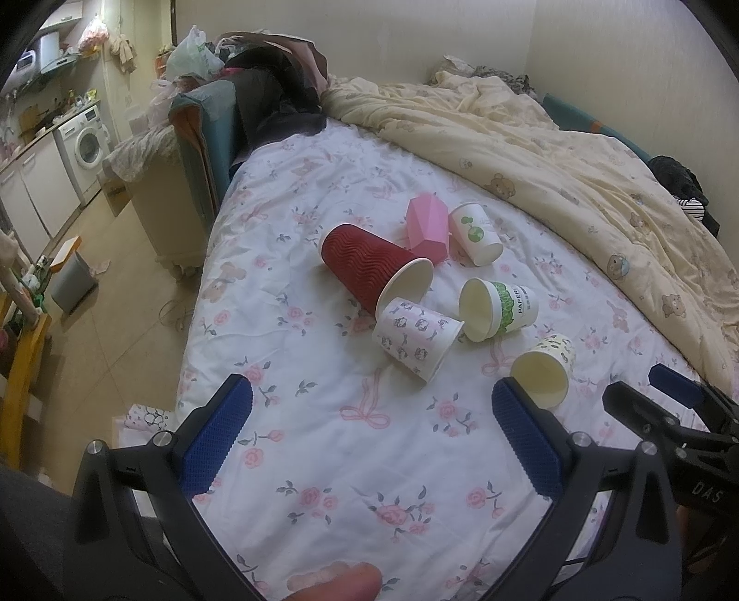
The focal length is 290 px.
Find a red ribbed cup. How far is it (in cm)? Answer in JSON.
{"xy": [365, 261], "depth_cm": 29.4}
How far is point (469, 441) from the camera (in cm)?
24.2
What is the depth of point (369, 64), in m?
1.172
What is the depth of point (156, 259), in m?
0.829
